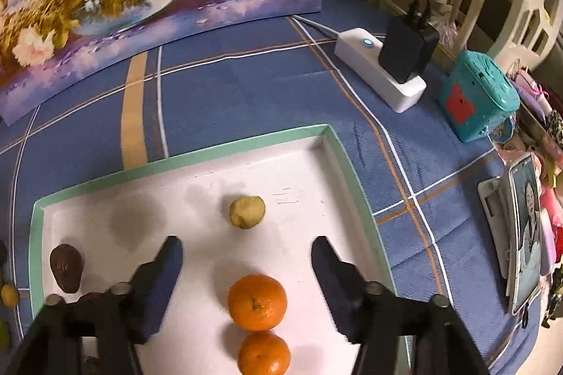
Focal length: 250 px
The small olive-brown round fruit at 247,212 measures 2.7 cm across.
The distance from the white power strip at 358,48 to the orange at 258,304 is 27.0 cm.
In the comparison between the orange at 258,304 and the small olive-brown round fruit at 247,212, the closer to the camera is the orange.
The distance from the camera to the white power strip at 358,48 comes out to 22.9 cm.
